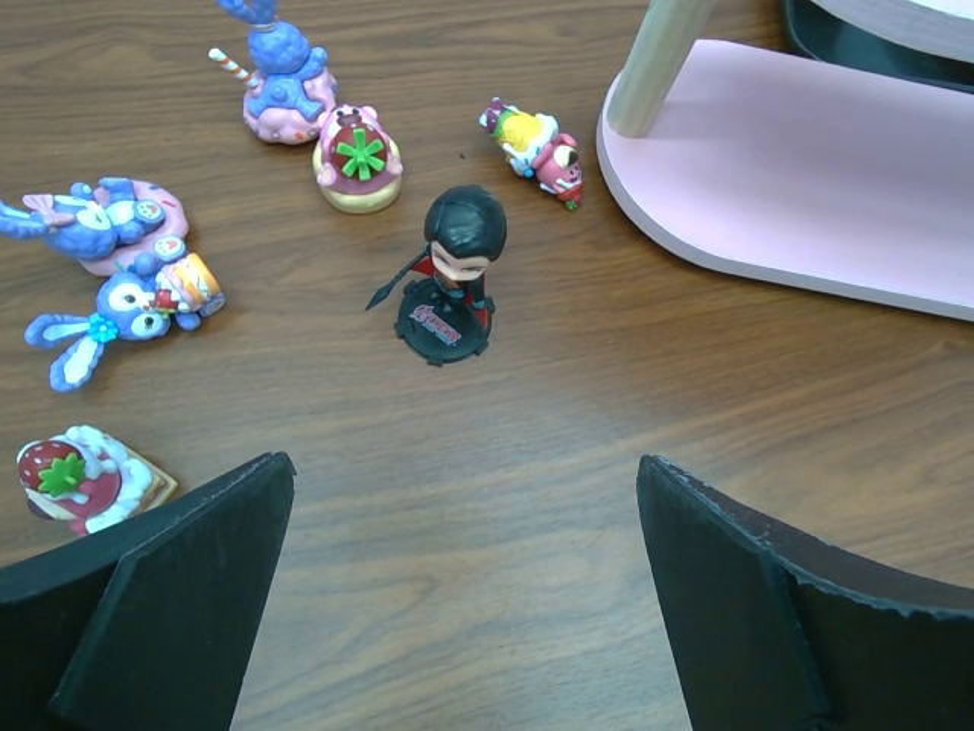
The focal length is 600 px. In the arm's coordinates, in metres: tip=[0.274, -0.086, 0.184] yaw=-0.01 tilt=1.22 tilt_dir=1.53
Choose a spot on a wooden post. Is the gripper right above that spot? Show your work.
Wooden post: at (671, 26)
Going straight down, the gripper lands at: (446, 537)
Gap right in the image ≈ 0.105 m
Gap up in the image ≈ 0.240 m
Image right, in the arm's axes = (cos(yaw), sin(yaw)) = (cos(-0.01), sin(-0.01)) = (1.000, -0.010)
Image up, in the arm's axes = (-sin(yaw), cos(yaw)) = (0.010, 1.000)
Move = gap right × image right + gap up × image up = 0.105 × (1.000, -0.010) + 0.240 × (0.010, 1.000) = (0.107, 0.239) m
New position = tip + move = (0.274, -0.086) + (0.107, 0.239) = (0.381, 0.153) m
Length of the move = √(0.107² + 0.239²) = 0.262 m
Lined up (within 0.02 m)? 0.262 ≥ 0.02, so no
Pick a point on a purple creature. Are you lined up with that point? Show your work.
Purple creature: at (82, 229)
Going straight down, the gripper lands at: (446, 537)
Gap right in the image ≈ -0.186 m
Gap up in the image ≈ 0.141 m
Image right, in the arm's axes = (cos(yaw), sin(yaw)) = (cos(-0.01), sin(-0.01)) = (1.000, -0.010)
Image up, in the arm's axes = (-sin(yaw), cos(yaw)) = (0.010, 1.000)
Move = gap right × image right + gap up × image up = -0.186 × (1.000, -0.010) + 0.141 × (0.010, 1.000) = (-0.185, 0.143) m
New position = tip + move = (0.274, -0.086) + (-0.185, 0.143) = (0.089, 0.057) m
Length of the move = √((-0.185)² + 0.143²) = 0.234 m
Lined up (within 0.02 m)? 0.234 ≥ 0.02, so no
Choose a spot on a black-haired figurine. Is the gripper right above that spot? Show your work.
Black-haired figurine: at (445, 319)
Going straight down, the gripper lands at: (446, 537)
Gap right in the image ≈ -0.004 m
Gap up in the image ≈ 0.122 m
Image right, in the arm's axes = (cos(yaw), sin(yaw)) = (cos(-0.01), sin(-0.01)) = (1.000, -0.010)
Image up, in the arm's axes = (-sin(yaw), cos(yaw)) = (0.010, 1.000)
Move = gap right × image right + gap up × image up = -0.004 × (1.000, -0.010) + 0.122 × (0.010, 1.000) = (-0.003, 0.122) m
New position = tip + move = (0.274, -0.086) + (-0.003, 0.122) = (0.271, 0.036) m
Length of the move = √((-0.003)² + 0.122²) = 0.122 m
Lined up (within 0.02 m)? 0.122 ≥ 0.02, so no
